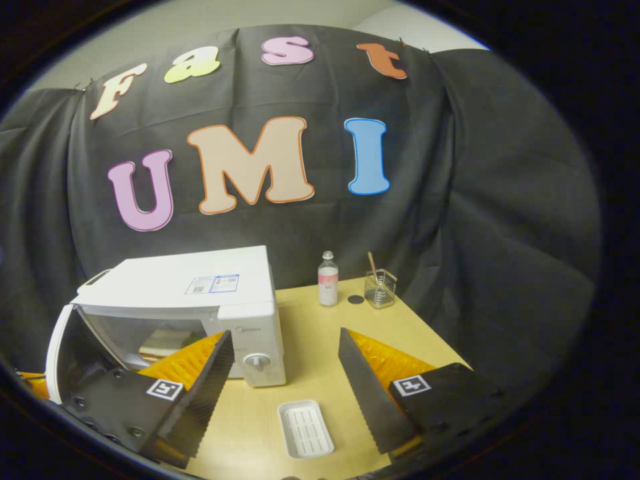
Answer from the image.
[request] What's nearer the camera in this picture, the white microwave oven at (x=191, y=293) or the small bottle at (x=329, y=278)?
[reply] the white microwave oven
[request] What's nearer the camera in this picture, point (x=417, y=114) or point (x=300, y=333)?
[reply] point (x=300, y=333)
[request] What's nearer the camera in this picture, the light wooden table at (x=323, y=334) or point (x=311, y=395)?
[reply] point (x=311, y=395)
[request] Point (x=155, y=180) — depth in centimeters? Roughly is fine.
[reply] approx. 51 cm
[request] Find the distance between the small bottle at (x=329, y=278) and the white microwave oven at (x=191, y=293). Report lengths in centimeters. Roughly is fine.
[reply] approx. 40 cm
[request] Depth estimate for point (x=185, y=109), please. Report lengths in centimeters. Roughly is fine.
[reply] approx. 46 cm
